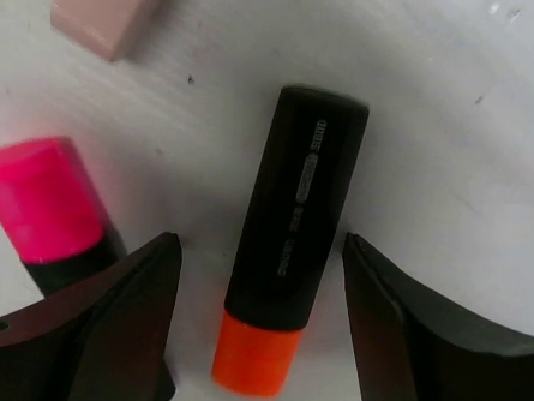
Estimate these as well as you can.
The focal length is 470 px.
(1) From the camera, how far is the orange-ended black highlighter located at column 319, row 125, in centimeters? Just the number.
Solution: 12.0
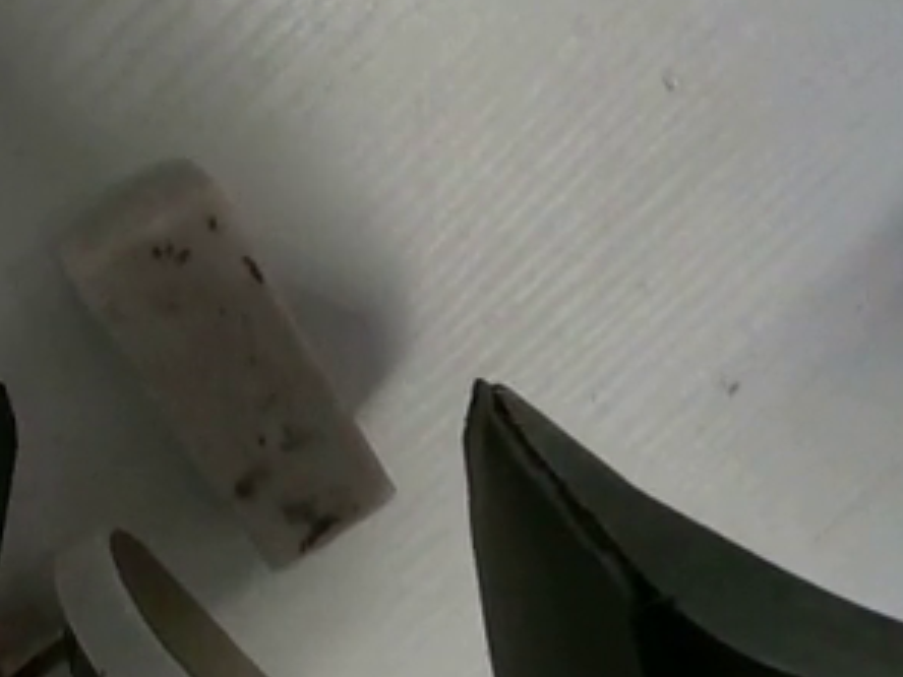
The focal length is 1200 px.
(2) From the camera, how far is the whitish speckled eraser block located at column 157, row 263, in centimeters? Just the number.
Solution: 14.0
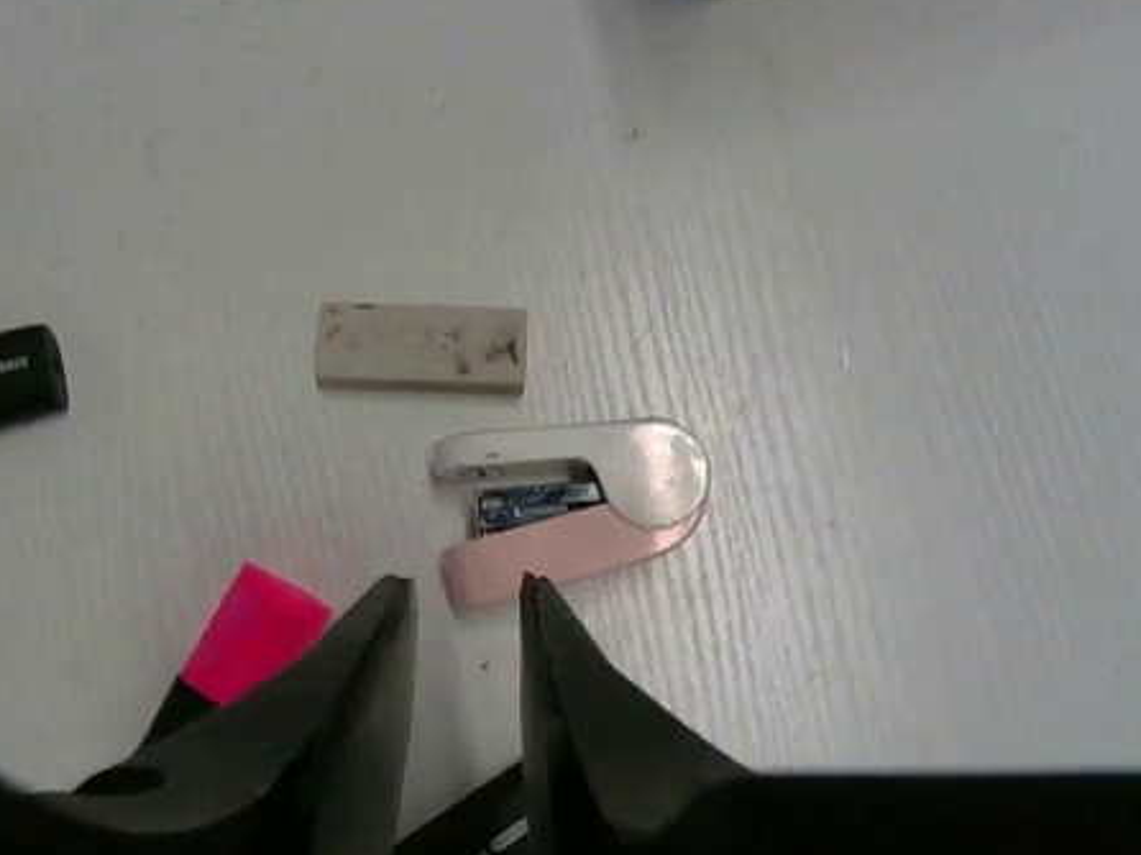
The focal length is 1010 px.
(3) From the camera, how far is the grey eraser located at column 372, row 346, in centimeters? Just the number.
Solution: 25.9
